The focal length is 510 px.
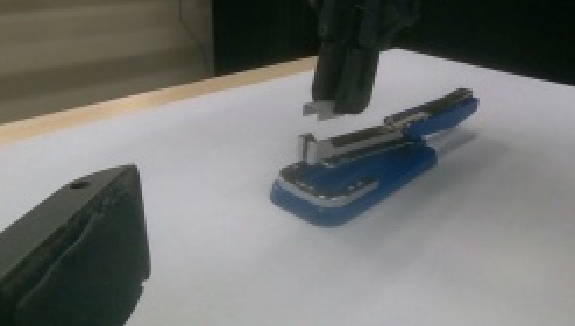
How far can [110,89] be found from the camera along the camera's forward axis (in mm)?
1701

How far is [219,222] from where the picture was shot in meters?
0.300

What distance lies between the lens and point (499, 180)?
359 millimetres

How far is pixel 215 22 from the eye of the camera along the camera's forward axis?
1762 mm

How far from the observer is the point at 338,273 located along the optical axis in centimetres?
25.9

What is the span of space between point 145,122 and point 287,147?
12.3 cm

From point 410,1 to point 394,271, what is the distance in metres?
0.149

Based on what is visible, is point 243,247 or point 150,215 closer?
point 243,247

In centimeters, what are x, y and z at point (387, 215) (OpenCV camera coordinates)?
(6.3, 3.3, 31.2)

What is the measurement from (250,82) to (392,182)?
29.2 centimetres

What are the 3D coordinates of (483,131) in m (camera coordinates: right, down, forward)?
(0.179, -0.029, 0.447)

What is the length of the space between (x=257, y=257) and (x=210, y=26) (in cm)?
169.8

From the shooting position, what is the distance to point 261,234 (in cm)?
29.0

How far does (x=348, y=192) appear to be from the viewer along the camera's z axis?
1.002 feet

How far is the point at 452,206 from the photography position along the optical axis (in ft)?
1.065

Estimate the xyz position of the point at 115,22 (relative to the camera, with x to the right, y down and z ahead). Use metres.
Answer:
(-0.540, -0.446, 1.634)

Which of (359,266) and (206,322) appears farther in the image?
(359,266)

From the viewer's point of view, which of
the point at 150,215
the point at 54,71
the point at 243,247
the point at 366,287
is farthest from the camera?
the point at 54,71

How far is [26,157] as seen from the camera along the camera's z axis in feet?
1.200

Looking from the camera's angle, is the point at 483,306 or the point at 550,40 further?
the point at 550,40

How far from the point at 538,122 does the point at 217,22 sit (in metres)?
1.417

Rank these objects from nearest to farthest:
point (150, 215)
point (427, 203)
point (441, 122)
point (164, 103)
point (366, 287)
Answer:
1. point (366, 287)
2. point (150, 215)
3. point (427, 203)
4. point (441, 122)
5. point (164, 103)

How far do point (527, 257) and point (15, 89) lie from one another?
156.1 centimetres
